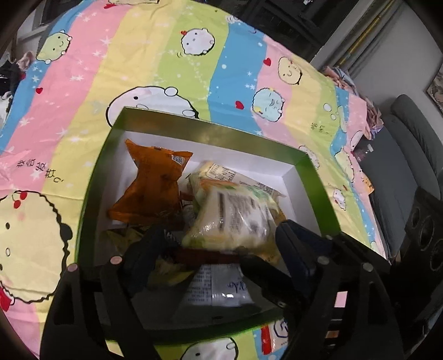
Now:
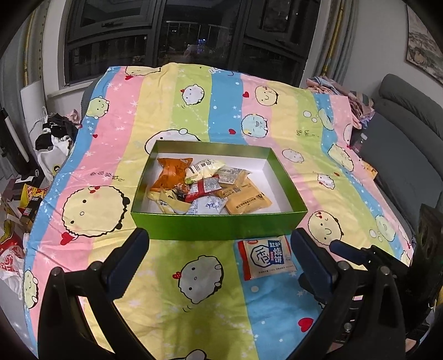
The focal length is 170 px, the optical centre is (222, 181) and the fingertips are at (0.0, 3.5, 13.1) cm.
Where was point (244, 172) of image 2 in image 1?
[276, 193]
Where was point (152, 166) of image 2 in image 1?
[113, 156]
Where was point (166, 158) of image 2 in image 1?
[144, 147]
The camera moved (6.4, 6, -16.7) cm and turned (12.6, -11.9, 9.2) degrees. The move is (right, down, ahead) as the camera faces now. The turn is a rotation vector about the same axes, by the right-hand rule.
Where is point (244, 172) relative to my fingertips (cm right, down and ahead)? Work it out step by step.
In image 1: (276, 193)
Lens distortion: small
With the camera's turn undone = (276, 193) rotated by (-12.6, 11.9, -9.2) degrees = (326, 222)
Parallax in x = 326 - 244 = 82 px
Pixels from centre = 326 - 222 = 104 px
Depth = (focal length * move right - pixels from centre * move ahead) / parallax = (170 * 6.4 - 104 * (-16.7)) / 82 = (1088 - (-1736.8)) / 82 = 2824.8 / 82 = 34.4 cm
Right of the camera = (x - centre x) * depth / focal length = (244 - 222) * 34.4 / 170 = 4.5 cm
Down from the camera = (y - centre y) * depth / focal length = (172 - 181) * 34.4 / 170 = -1.8 cm
From the fingertips = (right, down, depth) - fingertips = (4.5, -1.8, 34.4) - (0.0, 3.5, 13.1) = (4.5, -5.3, 21.3) cm
Between the fingers? no
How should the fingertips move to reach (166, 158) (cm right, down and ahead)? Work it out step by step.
In image 1: (144, 147)
Lens distortion: small
With the camera's turn undone = (144, 147) rotated by (-12.6, 11.9, -9.2) degrees = (183, 195)
Parallax in y = 195 - 158 = 37 px
Pixels from centre = 195 - 181 = 14 px
Depth = (focal length * move down - pixels from centre * move ahead) / parallax = (170 * 6 - 14 * (-16.7)) / 37 = (1020 - (-233.8)) / 37 = 1253.8 / 37 = 33.9 cm
Right of the camera: about -11.5 cm
Down from the camera: about -4.8 cm
From the fingertips = (right, down, depth) - fingertips = (-11.5, -4.8, 33.9) - (0.0, 3.5, 13.1) = (-11.5, -8.3, 20.8) cm
Between the fingers? no
